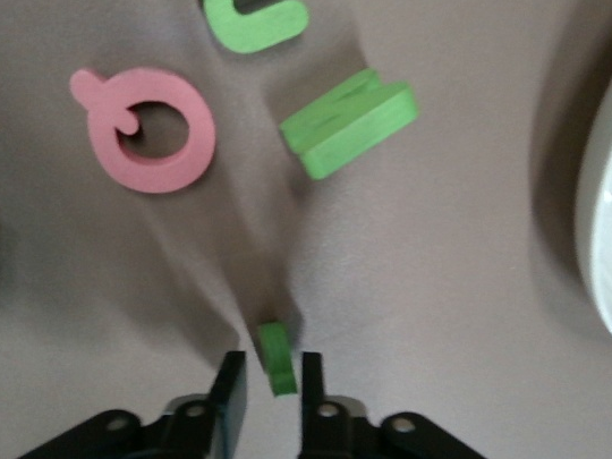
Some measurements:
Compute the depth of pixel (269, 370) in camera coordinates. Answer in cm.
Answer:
14.8 cm
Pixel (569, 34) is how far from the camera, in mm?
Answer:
137 mm
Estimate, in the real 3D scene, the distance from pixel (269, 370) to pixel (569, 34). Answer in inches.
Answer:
5.7 in
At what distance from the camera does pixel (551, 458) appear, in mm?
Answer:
245 mm
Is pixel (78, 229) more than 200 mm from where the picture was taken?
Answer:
no
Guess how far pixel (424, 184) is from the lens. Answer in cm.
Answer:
14.8 cm
